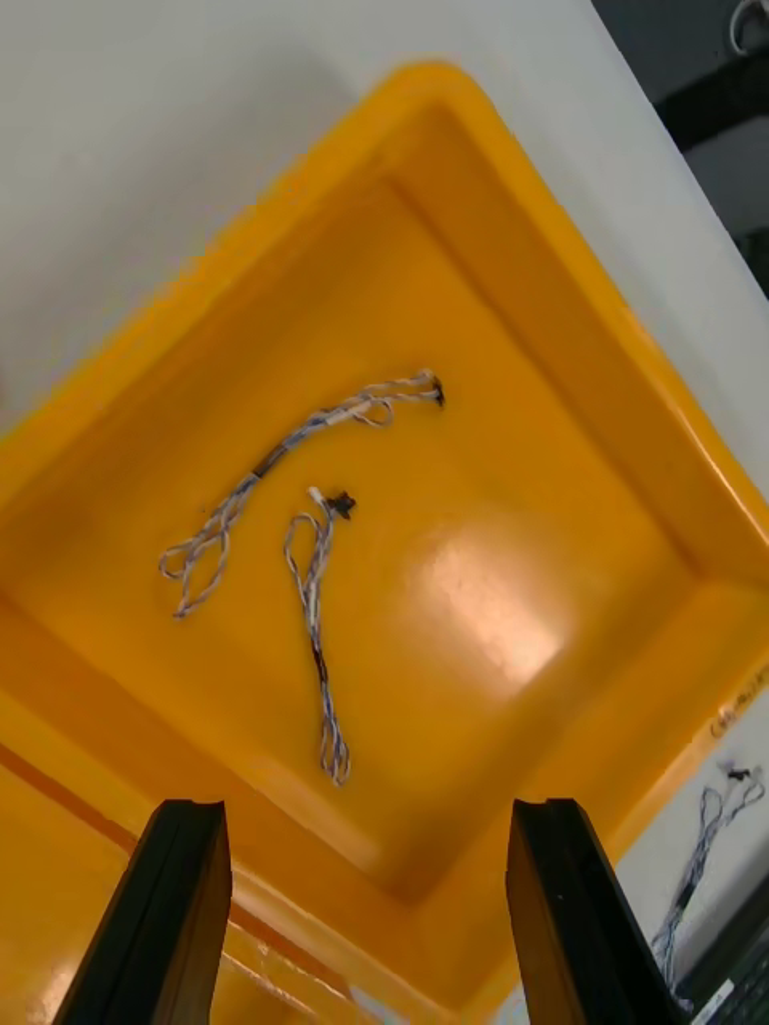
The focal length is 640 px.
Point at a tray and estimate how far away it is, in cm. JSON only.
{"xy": [569, 564], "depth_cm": 36.8}
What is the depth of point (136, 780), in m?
0.25
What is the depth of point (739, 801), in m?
0.44
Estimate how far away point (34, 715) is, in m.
0.23
